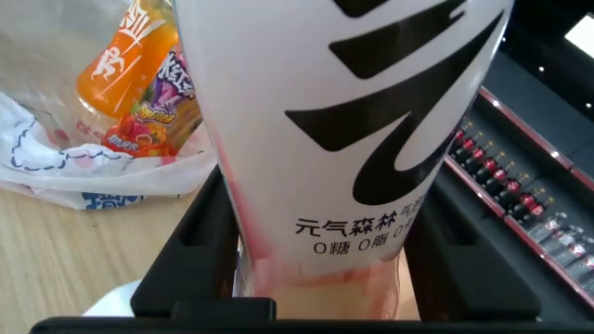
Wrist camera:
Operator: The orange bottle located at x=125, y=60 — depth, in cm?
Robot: 30.9
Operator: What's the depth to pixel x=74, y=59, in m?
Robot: 0.359
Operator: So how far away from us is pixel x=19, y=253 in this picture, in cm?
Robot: 19.2
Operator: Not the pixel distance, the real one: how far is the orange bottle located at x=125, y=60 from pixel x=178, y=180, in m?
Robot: 0.136
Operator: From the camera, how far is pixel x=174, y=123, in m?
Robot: 0.290
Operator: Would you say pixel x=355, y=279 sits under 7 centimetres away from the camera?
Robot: no
